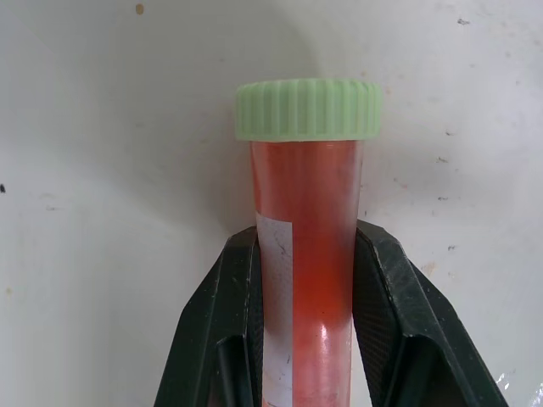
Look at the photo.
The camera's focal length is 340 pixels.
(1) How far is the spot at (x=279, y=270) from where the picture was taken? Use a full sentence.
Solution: Seen from the camera, the spot at (x=279, y=270) lies at a depth of 7.9 cm.
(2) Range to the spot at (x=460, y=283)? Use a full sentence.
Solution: The camera sees the spot at (x=460, y=283) at a depth of 11.1 cm.
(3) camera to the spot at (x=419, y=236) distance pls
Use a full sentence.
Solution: The scene depth at the spot at (x=419, y=236) is 10.6 cm.
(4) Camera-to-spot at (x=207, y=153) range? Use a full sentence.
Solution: The spot at (x=207, y=153) has a depth from the camera of 9.7 cm.
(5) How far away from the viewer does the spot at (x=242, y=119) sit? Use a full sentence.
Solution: From where the picture was taken, the spot at (x=242, y=119) is about 7.4 cm away.
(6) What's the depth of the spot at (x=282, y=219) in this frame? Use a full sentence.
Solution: By my estimate, the spot at (x=282, y=219) is 7.6 cm from the camera.
